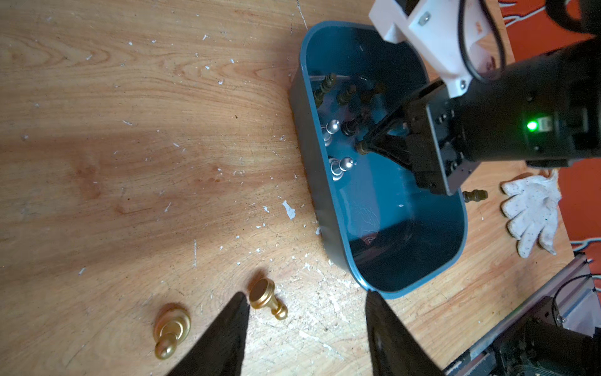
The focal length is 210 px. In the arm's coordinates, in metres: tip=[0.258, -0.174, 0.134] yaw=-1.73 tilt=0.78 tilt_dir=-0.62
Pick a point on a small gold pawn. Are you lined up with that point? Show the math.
Small gold pawn: pixel (261, 296)
Where the gripper would land, going straight down: (254, 263)
Offset right in the picture ≈ 0.003 m
Offset up in the picture ≈ -0.022 m
Picture right, in the arm's axes = (cos(yaw), sin(yaw)) = (cos(-1.73), sin(-1.73)) = (-0.159, -0.987)
Picture up, in the arm's axes = (-sin(yaw), cos(yaw)) = (0.987, -0.159)
Move = offset right × picture right + offset up × picture up = 0.003 × (-0.159, -0.987) + (-0.022) × (0.987, -0.159) = (-0.022, 0.001) m
Goal = tip + move = (0.258, -0.174) + (-0.022, 0.001) = (0.236, -0.173) m
Distance to move = √((-0.022)² + 0.001²) = 0.022 m
Lined up (within 0.02 m)? 0.022 ≥ 0.02, so no
